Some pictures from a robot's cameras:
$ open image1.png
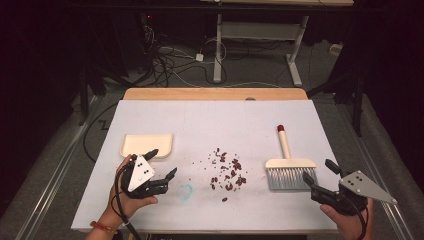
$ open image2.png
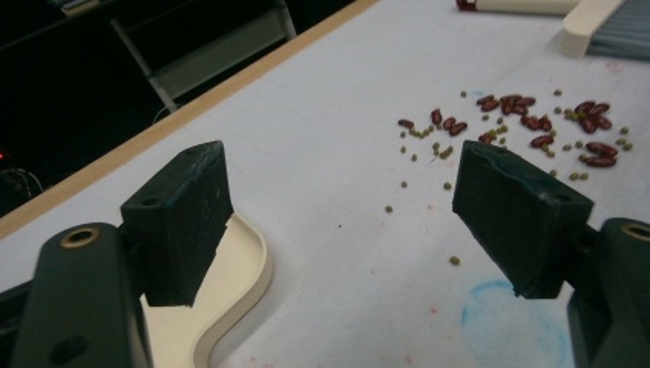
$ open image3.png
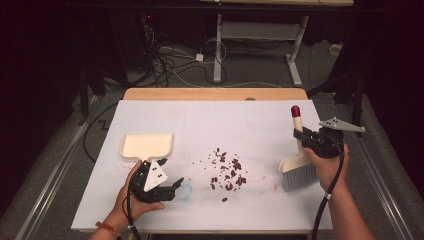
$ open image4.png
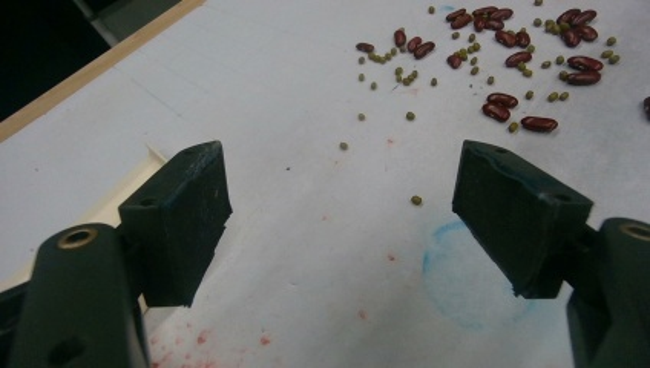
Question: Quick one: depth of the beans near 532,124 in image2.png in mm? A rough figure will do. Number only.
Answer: 251

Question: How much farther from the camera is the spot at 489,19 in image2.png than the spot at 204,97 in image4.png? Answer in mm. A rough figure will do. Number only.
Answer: 120

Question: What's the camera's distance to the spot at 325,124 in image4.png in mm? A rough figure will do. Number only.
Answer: 220

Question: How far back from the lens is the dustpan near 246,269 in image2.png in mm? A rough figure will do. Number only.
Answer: 231

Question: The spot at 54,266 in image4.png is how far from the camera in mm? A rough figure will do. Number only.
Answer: 62

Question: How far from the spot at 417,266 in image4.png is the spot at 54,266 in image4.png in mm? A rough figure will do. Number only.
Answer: 133

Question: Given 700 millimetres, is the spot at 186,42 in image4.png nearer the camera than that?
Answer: yes

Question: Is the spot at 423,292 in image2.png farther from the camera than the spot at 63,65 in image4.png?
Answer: no

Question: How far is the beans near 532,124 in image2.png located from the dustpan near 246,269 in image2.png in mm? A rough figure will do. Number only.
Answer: 237

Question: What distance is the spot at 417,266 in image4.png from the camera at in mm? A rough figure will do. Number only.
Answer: 153

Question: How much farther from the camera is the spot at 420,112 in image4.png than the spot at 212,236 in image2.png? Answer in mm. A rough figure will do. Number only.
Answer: 109

